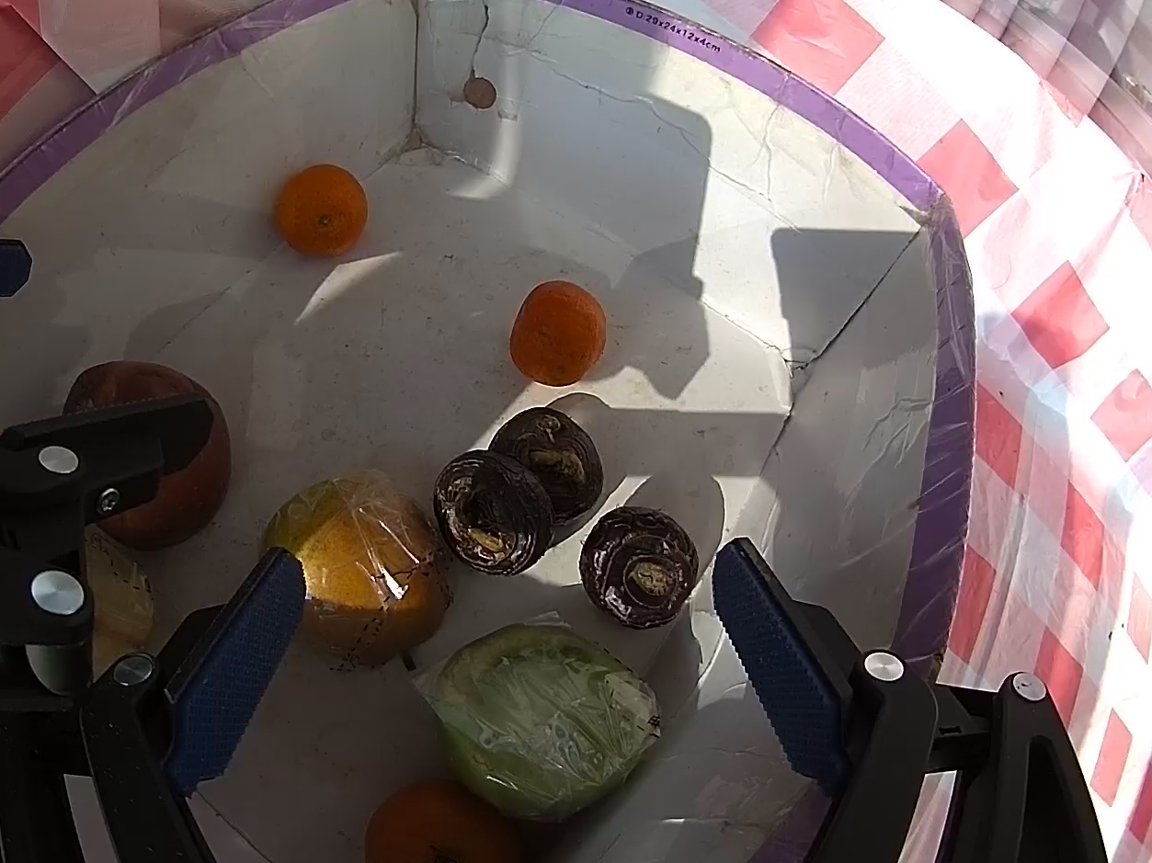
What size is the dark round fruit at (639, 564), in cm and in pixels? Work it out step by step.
Physical size: about 3.6 cm
Edges: (607, 610), (672, 519)
Size in pixels = sqrt((672 - 607)^2 + (610 - 519)^2) = 112 px
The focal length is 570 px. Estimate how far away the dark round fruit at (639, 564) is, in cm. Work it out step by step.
Distance = focal length * physical size / size in pixels = 570 * 3.6 / 112 = 18.3 cm
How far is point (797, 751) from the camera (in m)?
0.067
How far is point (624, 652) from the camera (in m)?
0.178
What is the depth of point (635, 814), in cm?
10.7
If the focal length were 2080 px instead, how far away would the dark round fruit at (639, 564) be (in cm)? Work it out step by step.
Distance = focal length * physical size / size in pixels = 2080 * 3.6 / 112 = 66.9 cm
